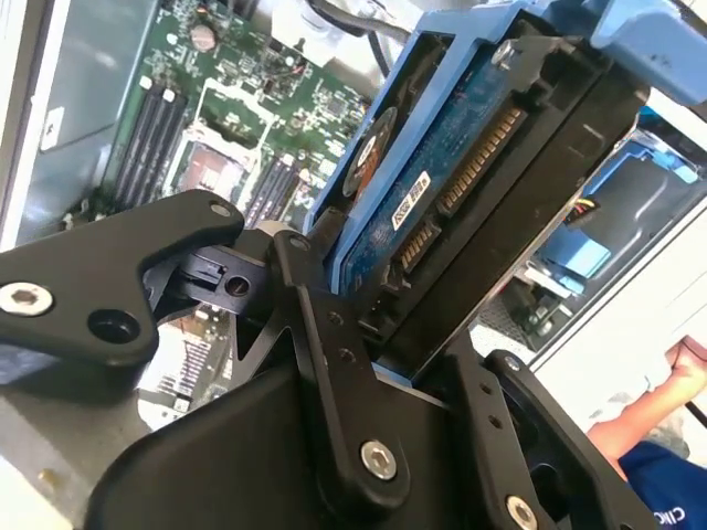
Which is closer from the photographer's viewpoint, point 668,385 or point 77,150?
point 77,150

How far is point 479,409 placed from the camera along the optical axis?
0.086 metres

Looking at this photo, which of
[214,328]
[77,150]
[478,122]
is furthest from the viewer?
[214,328]

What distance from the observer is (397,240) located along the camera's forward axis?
10.1 cm

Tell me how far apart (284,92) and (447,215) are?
0.348 meters

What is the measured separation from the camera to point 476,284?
0.092 metres

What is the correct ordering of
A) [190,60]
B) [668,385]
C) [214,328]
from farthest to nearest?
1. [668,385]
2. [214,328]
3. [190,60]

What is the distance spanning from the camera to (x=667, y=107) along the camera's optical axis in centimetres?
26.3

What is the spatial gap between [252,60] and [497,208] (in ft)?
1.191

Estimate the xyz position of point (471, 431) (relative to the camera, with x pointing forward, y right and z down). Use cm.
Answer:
(8.0, 2.2, 3.0)

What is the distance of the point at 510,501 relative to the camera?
0.069 m

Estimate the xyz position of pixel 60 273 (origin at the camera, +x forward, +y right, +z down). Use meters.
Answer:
(0.067, -0.046, 0.001)

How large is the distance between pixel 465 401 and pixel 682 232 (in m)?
0.302

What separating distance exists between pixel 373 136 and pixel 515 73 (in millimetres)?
80

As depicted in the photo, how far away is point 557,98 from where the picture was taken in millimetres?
77

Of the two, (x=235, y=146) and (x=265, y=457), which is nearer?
(x=265, y=457)

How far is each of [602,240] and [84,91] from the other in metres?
0.416

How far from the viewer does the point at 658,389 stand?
857 millimetres

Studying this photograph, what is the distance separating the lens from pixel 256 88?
393mm

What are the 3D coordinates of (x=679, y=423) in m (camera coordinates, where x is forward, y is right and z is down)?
(1.048, 0.790, 0.375)

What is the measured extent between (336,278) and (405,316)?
0.031 m

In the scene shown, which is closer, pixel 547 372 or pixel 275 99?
pixel 547 372

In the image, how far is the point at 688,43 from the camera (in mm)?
66
